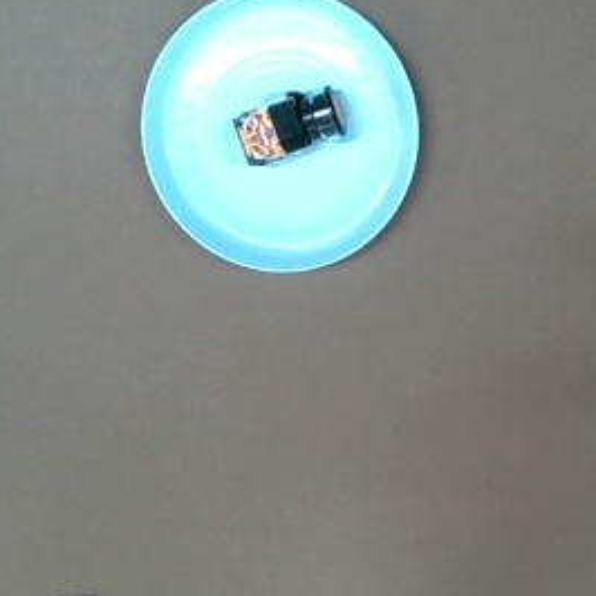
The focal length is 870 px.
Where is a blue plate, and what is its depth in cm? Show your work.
Position in the image: (303, 211)
Endpoints: (142, 129), (417, 129)
Apparent size = 417 − 142 = 275 px
True size ≈ 18.4 cm
Depth = focal length × true size ÷ apparent size = 870 × 18.4 ÷ 275 = 58.2 cm
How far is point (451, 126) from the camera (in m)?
0.584
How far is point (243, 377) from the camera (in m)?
0.632
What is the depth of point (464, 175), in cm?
59.1
